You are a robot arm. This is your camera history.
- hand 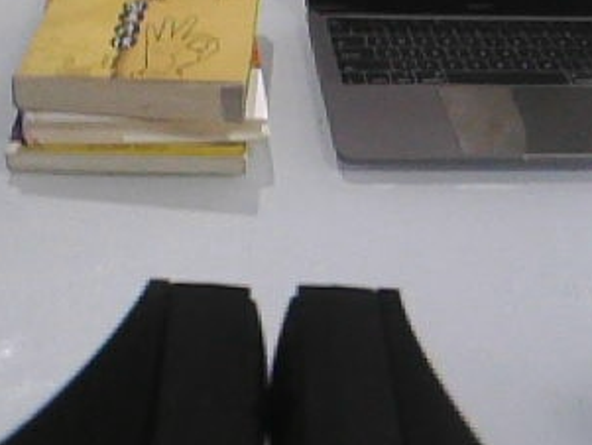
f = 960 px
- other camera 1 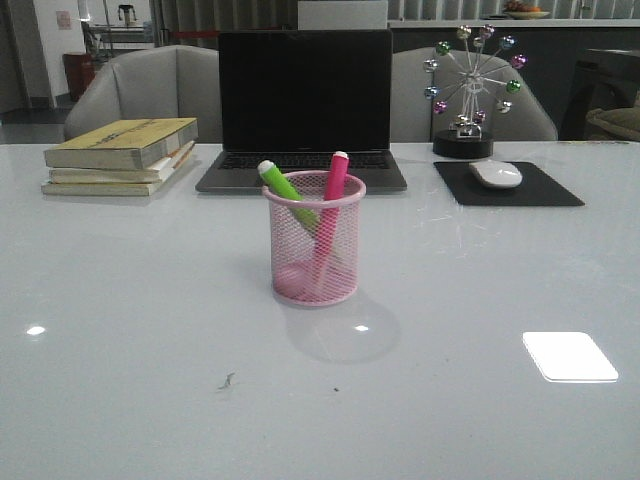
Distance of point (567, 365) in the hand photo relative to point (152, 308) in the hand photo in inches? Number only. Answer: 17.5
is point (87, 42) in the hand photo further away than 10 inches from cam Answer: yes
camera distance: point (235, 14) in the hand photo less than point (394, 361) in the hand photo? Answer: no
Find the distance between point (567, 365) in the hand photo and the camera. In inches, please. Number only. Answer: 20.4
